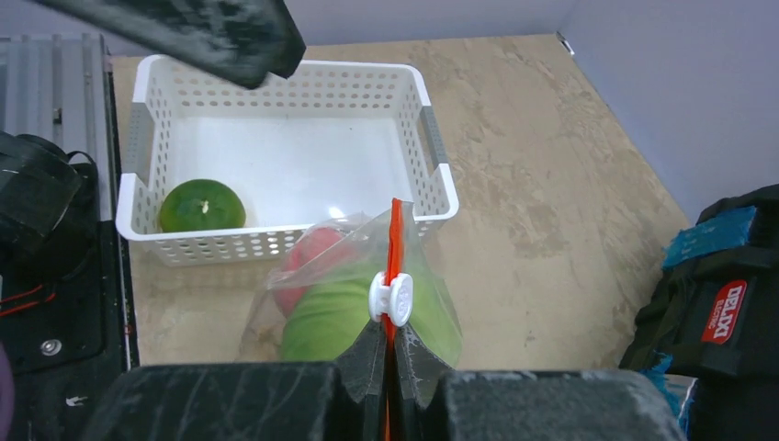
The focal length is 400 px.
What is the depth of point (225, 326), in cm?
37.5
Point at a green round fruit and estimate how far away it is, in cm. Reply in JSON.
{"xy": [201, 206], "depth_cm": 36.2}
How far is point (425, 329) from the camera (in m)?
0.183
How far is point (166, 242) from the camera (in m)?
0.331
